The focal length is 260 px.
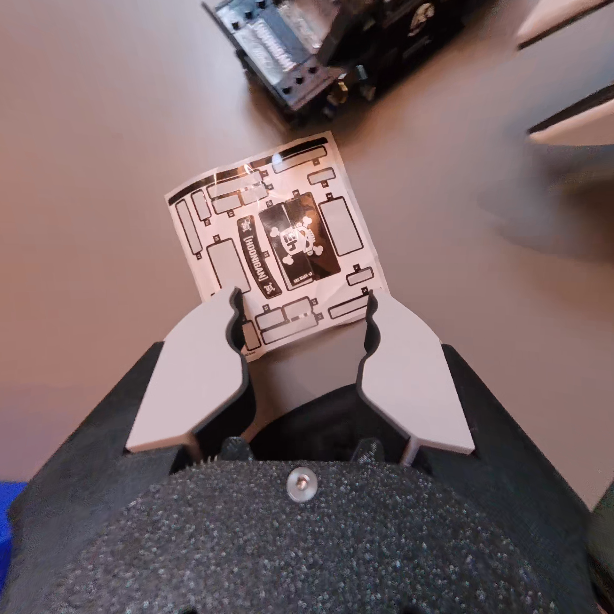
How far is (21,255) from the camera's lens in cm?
15.3

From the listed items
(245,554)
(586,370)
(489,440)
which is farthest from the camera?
(586,370)

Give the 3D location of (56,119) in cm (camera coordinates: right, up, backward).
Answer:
(-14.9, 11.1, -15.3)

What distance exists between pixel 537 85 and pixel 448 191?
3.09 inches

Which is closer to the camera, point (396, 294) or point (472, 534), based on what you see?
point (472, 534)

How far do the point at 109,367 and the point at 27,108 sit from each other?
6.37 inches

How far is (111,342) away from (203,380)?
0.375 ft

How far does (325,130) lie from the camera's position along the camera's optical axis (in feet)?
0.492

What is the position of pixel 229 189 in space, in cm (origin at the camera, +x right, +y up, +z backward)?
(-4.6, 6.9, -15.1)

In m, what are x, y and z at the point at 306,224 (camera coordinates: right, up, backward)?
(0.000, 0.048, -0.149)

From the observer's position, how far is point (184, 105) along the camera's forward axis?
15.2 cm

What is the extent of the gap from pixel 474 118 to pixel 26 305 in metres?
0.283

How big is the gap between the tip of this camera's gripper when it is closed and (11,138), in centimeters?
19.7

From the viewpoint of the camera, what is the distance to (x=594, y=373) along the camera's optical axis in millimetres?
144

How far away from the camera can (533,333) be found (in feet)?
0.478

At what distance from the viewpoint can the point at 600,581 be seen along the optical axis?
0.143 meters

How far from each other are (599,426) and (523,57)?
0.213 metres

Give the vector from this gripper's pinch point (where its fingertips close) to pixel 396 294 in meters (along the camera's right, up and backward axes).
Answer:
(0.053, -0.002, -0.005)

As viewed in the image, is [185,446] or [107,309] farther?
[107,309]

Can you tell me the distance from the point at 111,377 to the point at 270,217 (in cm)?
13.2

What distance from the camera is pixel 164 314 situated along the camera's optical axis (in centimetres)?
15.1

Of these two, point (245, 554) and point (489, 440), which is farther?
point (489, 440)

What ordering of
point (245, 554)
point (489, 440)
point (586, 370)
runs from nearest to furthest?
point (245, 554), point (489, 440), point (586, 370)

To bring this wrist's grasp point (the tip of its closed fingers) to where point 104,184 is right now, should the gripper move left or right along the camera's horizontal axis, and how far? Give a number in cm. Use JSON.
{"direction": "left", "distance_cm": 11.8}

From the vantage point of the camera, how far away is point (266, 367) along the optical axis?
149mm

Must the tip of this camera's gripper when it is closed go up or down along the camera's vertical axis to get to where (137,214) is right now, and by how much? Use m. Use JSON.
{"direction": "up", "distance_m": 0.045}

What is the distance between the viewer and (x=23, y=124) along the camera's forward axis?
153 mm
